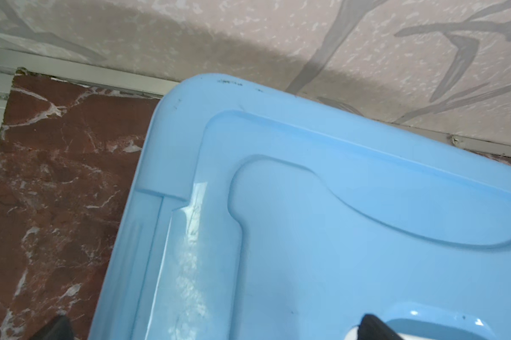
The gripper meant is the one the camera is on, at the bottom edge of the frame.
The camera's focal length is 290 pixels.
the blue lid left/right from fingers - 4.6cm right
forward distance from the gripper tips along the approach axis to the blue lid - 5.8cm
